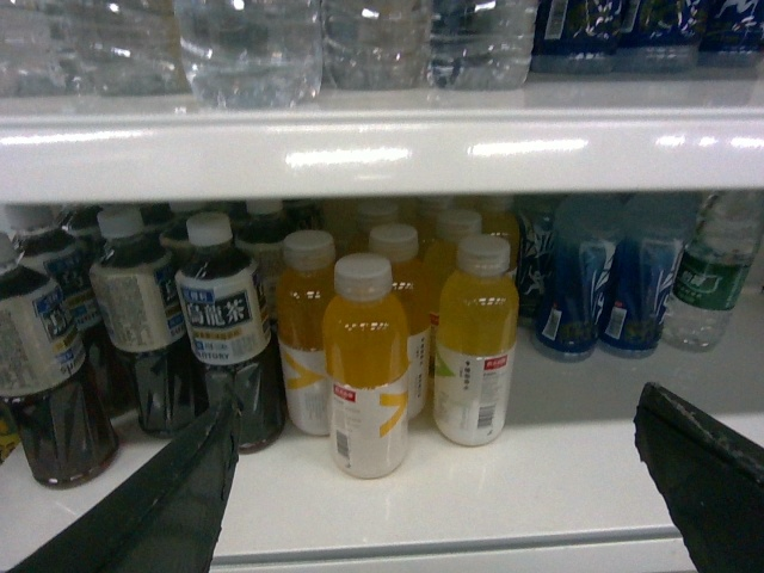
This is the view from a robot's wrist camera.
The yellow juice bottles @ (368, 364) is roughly 61 mm across.
